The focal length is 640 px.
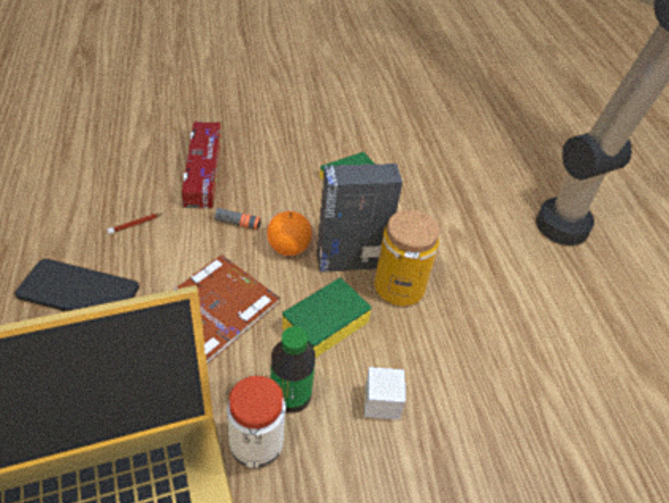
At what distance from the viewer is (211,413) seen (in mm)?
776

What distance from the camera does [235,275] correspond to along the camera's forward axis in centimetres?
93.4

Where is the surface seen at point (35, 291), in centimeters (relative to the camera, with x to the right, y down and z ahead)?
(-41.2, 5.4, 88.9)

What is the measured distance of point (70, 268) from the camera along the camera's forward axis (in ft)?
3.020

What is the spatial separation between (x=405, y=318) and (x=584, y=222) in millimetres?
353

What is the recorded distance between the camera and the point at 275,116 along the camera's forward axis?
4.011 ft

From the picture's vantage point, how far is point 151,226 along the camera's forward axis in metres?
1.001

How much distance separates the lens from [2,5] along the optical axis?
1424 millimetres

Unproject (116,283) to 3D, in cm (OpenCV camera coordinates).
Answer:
(-30.8, 4.4, 91.0)

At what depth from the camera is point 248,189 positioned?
3.532 feet

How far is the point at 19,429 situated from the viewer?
0.681m

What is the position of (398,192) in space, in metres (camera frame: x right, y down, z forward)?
(0.086, -0.080, 0.866)

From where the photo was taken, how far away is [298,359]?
737mm
